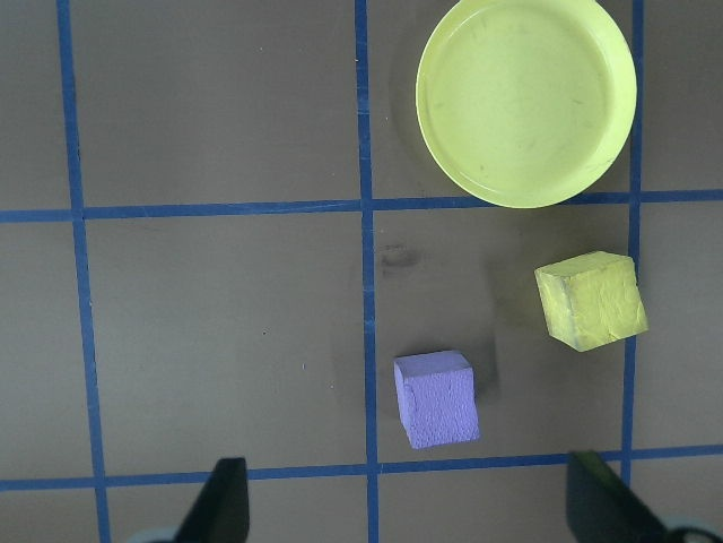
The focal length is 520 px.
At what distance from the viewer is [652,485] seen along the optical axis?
492mm

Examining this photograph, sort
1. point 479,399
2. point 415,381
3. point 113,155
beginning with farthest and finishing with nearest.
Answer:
1. point 479,399
2. point 113,155
3. point 415,381

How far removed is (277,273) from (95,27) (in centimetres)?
24.7

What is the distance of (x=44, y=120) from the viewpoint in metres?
0.428

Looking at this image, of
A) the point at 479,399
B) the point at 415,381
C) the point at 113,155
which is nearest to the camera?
the point at 415,381

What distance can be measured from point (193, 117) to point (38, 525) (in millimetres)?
389

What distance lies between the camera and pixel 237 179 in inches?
17.38

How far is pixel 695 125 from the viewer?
0.456m

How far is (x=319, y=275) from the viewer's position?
0.454 m

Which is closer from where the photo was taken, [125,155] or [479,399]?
[125,155]

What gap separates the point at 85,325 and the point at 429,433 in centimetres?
30.5

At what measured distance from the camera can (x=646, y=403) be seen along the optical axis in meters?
0.482

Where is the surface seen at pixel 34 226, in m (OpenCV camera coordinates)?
(-0.279, -0.037, 0.437)

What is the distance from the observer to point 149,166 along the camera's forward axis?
43.7 centimetres

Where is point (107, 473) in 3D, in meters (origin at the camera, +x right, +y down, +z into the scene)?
(-0.230, 0.180, 0.464)

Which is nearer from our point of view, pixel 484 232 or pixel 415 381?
pixel 415 381

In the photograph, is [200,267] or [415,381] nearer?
[415,381]

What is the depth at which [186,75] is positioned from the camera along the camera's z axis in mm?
430

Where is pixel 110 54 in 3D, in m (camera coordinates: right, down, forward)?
(-0.209, -0.176, 0.425)

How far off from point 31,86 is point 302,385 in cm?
33.5

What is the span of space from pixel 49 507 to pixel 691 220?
0.630 metres

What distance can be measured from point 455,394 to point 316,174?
0.213 m

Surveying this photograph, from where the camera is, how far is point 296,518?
47.7 centimetres
